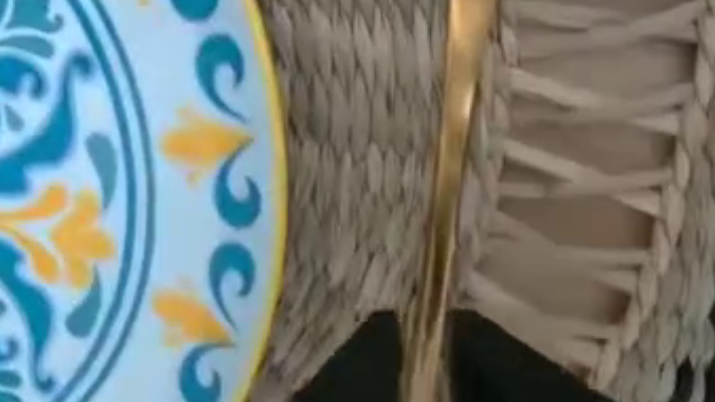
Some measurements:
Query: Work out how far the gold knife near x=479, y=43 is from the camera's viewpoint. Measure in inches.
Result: Close to 5.4 inches.
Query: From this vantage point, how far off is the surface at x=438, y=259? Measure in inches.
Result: It's roughly 5.8 inches from the lens.
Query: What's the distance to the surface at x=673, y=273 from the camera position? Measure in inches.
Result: Looks like 5.7 inches.
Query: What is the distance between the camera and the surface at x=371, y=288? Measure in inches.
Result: Approximately 5.9 inches.
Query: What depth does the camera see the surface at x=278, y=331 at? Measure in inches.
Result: Close to 6.0 inches.
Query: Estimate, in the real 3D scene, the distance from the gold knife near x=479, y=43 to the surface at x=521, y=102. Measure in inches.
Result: Estimated: 0.6 inches.
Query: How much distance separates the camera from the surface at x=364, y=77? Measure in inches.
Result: Maybe 5.6 inches.
